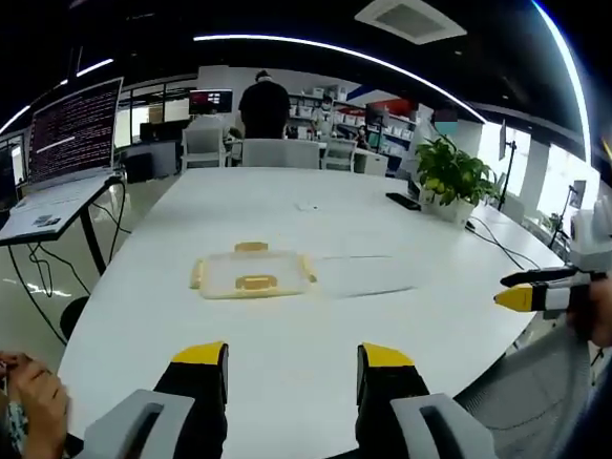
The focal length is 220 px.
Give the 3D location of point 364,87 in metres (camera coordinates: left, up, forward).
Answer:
(-1.657, 3.911, 5.067)

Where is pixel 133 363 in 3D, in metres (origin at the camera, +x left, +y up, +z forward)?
(0.203, -0.156, 0.166)

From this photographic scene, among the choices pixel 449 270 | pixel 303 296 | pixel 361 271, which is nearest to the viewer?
pixel 303 296

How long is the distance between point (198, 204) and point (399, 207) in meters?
0.711

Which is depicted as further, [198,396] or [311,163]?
[311,163]

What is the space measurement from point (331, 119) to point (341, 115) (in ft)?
2.052

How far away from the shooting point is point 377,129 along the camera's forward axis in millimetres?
4357

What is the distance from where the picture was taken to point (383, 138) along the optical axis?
14.310 ft

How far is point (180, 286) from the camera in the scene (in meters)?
0.303

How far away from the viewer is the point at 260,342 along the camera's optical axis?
0.795 ft

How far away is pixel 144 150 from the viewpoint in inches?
136.22

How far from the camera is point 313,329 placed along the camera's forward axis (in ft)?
0.897

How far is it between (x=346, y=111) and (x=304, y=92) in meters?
1.189

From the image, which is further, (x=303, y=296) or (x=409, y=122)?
(x=409, y=122)

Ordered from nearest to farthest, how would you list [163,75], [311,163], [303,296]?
[303,296] < [311,163] < [163,75]

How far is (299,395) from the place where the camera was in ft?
0.610

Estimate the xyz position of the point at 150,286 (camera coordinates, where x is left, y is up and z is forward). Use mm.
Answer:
(251, -89, 288)

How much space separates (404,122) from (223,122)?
16.774 ft

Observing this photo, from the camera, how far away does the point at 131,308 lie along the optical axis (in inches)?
9.36

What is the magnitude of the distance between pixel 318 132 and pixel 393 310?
4857mm

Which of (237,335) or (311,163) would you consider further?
(311,163)

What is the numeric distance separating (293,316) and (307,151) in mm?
1135

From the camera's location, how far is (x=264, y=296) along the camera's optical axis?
316mm
